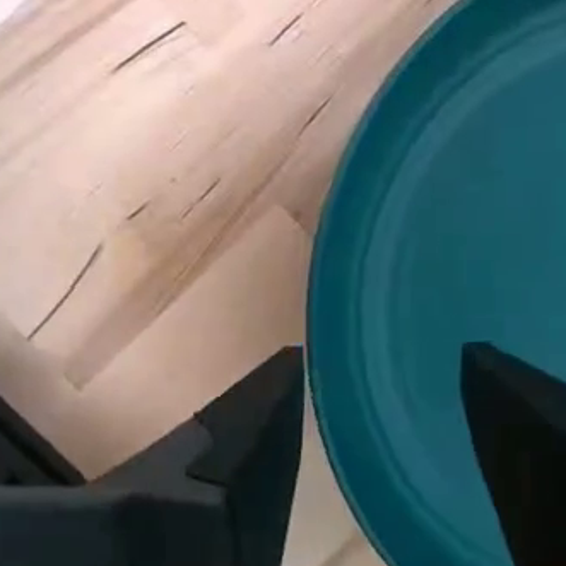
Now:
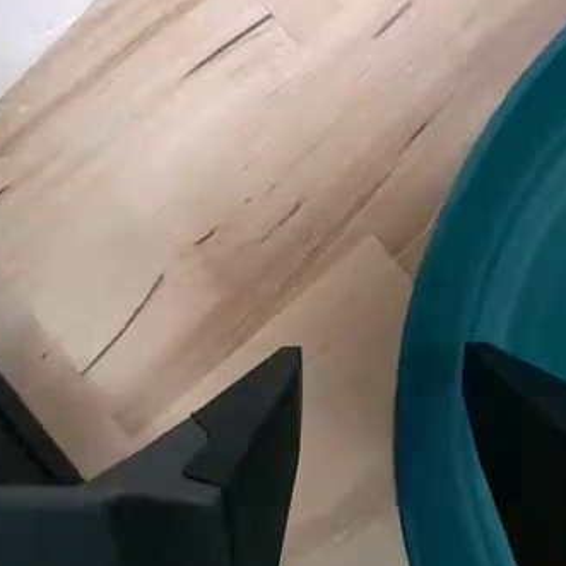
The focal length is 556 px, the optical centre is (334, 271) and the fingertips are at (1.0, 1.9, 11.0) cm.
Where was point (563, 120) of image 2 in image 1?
[418, 113]
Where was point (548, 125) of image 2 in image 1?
[407, 117]
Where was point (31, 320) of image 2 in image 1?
out of view
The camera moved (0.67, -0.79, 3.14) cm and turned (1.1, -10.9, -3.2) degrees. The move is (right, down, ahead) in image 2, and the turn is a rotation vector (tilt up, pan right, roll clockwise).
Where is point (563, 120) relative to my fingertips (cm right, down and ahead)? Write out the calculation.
In image 1: (418, 113)
Lens distortion: small
Without the rotation = (418, 113) rotated by (-1.1, 10.9, 3.2) degrees = (539, 125)
Disparity in x = 539 - 563 = -24 px
Pixels from centre = 539 - 334 = 205 px
Depth = (focal length * move right - pixels from centre * move ahead) / disparity = (556 * 0.67 - 205 * 3.14) / (-24) = (372.52 - 643.7) / (-24) = -271.18 / (-24) = 11.3 cm
Right of the camera = (x - centre x) * depth / focal length = (563 - 334) * 11.3 / 556 = 4.7 cm
Down from the camera = (y - centre y) * depth / focal length = (120 - 271) * 11.3 / 556 = -3.1 cm
Offset = (right, down, depth) - fingertips = (4.7, -3.1, 11.3) - (1.0, 1.9, 11.0) = (3.7, -5.0, 0.3) cm
Is that point where the fingertips would close? no
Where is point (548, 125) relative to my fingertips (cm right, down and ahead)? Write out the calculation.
In image 1: (407, 117)
Lens distortion: small
Without the rotation = (407, 117) rotated by (-1.1, 10.9, 3.2) degrees = (527, 129)
Disparity in x = 527 - 548 = -21 px
Pixels from centre = 527 - 334 = 193 px
Depth = (focal length * move right - pixels from centre * move ahead) / disparity = (556 * 0.67 - 193 * 3.14) / (-21) = (372.52 - 606.02) / (-21) = -233.5 / (-21) = 11.1 cm
Right of the camera = (x - centre x) * depth / focal length = (548 - 334) * 11.1 / 556 = 4.3 cm
Down from the camera = (y - centre y) * depth / focal length = (125 - 271) * 11.1 / 556 = -2.9 cm
Offset = (right, down, depth) - fingertips = (4.3, -2.9, 11.1) - (1.0, 1.9, 11.0) = (3.3, -4.8, 0.1) cm
Is that point where the fingertips would close? no
